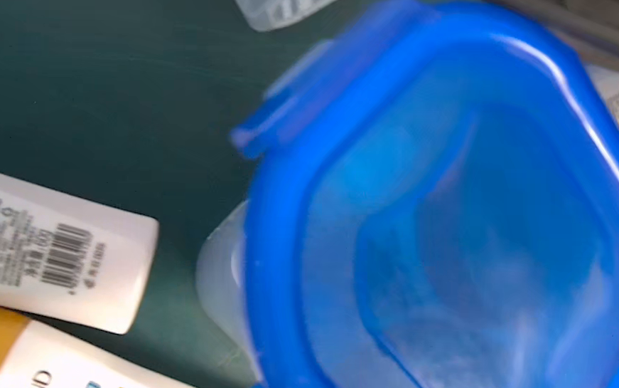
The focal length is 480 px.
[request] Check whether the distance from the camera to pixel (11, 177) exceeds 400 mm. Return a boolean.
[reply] false
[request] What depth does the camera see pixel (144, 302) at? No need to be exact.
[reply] 19 cm.
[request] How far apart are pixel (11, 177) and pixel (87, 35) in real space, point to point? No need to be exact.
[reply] My estimate is 6 cm.
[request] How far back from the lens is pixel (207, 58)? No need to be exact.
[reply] Roughly 21 cm from the viewpoint.
